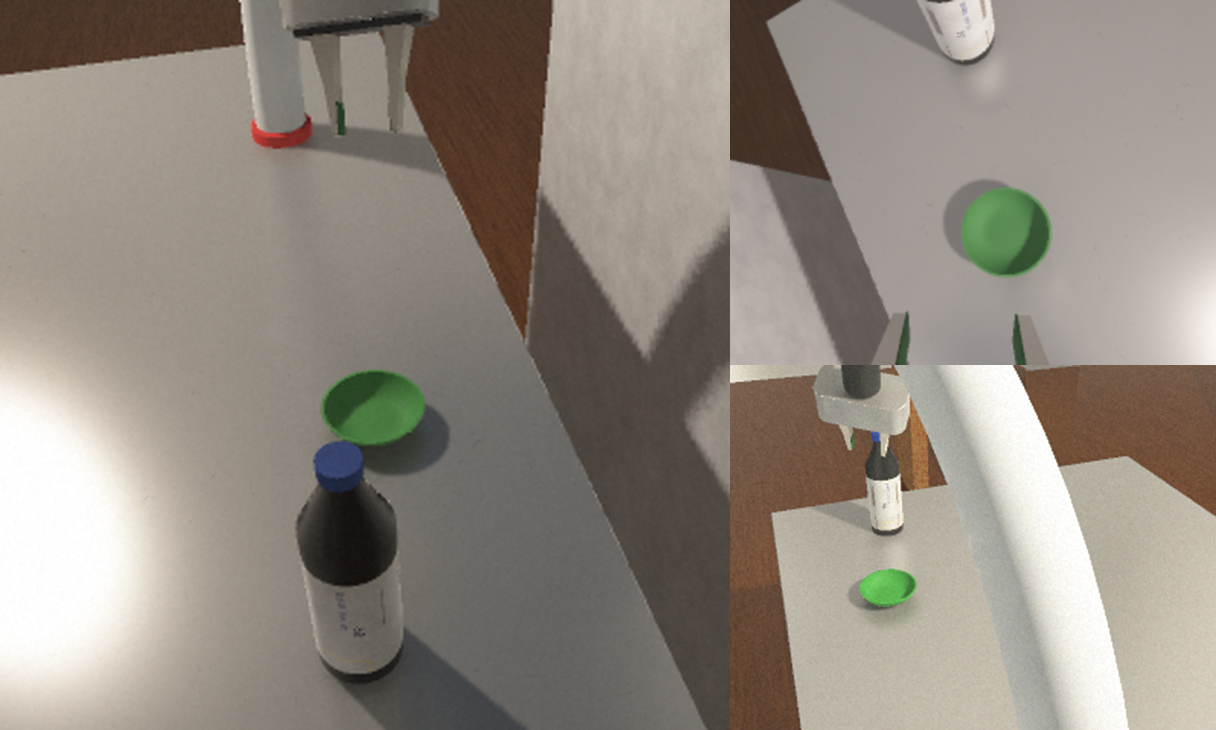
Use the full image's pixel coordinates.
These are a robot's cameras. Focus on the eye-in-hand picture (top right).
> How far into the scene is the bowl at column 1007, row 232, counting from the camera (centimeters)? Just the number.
42.7
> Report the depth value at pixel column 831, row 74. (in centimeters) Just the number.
48.4
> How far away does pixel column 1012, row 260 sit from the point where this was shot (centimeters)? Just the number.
42.0
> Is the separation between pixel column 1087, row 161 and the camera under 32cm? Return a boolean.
false
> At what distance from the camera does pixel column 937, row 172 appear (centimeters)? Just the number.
45.0
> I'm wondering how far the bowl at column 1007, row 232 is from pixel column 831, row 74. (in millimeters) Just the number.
299
